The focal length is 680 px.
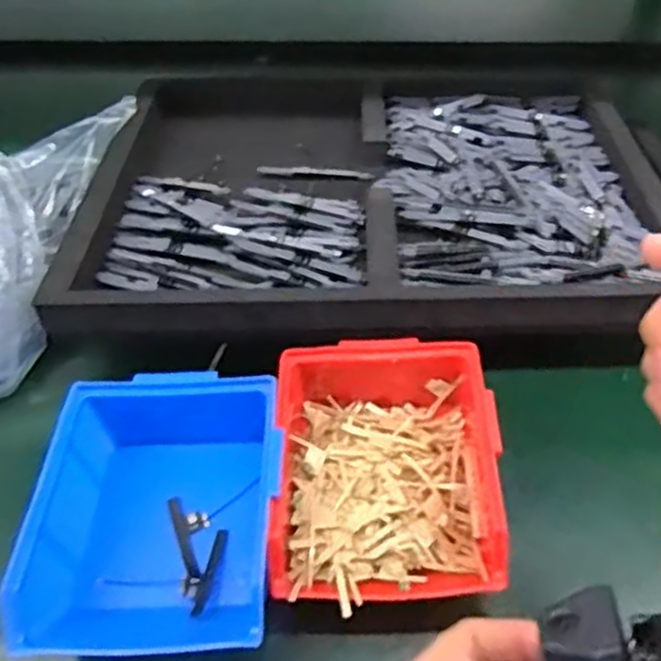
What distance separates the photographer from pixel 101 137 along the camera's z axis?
21.52 inches

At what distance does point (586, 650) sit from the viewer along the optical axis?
0.802ft

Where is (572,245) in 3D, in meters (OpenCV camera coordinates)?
(0.177, -0.063, 0.477)

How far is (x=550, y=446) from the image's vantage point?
0.590m

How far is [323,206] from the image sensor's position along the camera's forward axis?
51.0cm

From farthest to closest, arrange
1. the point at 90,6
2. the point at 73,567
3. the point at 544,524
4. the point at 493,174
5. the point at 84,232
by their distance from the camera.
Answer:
the point at 90,6 > the point at 544,524 > the point at 493,174 > the point at 84,232 > the point at 73,567

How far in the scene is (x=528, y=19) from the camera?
104.2cm

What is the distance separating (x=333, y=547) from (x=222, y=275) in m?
0.189

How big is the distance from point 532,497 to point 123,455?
337mm

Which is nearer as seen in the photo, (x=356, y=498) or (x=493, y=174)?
(x=356, y=498)

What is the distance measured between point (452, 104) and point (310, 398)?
29.8cm

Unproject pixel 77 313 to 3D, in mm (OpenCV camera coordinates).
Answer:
(-160, -14, 451)

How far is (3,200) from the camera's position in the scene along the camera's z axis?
459 mm

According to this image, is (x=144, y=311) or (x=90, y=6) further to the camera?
(x=90, y=6)

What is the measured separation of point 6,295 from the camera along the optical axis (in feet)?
1.517

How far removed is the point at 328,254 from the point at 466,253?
0.317 ft

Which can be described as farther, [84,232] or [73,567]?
[84,232]

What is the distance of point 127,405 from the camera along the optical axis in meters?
0.453

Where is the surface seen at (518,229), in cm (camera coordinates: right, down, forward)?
(13.9, -7.5, 48.3)

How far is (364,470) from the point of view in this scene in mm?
408

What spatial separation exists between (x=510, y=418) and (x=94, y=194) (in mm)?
384

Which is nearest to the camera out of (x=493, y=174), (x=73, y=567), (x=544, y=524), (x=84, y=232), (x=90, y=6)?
(x=73, y=567)

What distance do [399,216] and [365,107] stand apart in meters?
0.150
